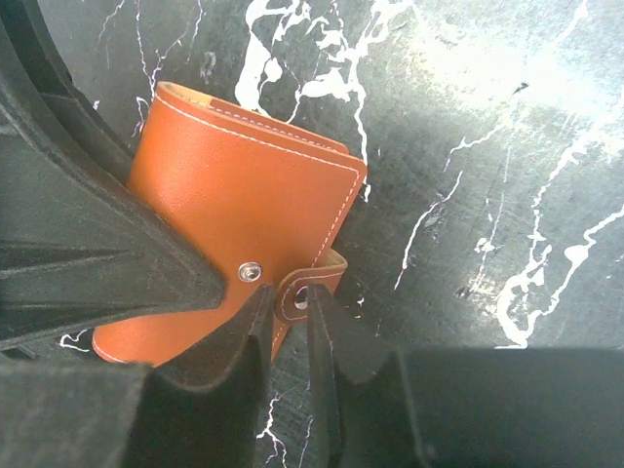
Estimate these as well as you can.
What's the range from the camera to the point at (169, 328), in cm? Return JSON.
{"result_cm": 15.1}

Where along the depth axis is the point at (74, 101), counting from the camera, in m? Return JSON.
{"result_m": 0.128}

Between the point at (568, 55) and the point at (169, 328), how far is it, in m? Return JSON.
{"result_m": 0.168}

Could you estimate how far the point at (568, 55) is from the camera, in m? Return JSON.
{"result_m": 0.145}

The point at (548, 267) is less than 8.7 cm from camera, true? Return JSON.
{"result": false}

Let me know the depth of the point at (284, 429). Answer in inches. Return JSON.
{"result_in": 8.3}

